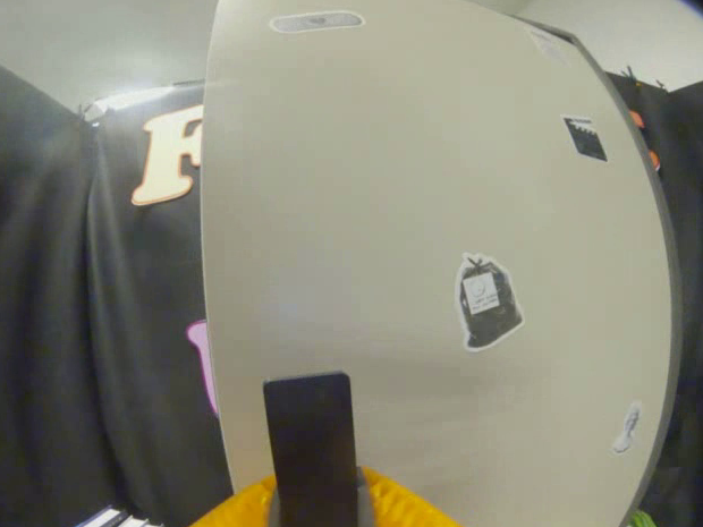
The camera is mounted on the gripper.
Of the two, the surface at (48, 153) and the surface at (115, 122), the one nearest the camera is the surface at (48, 153).
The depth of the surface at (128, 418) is 63.7 cm.
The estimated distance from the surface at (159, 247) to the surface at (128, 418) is 44.0 cm.
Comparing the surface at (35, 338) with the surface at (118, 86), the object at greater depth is the surface at (118, 86).
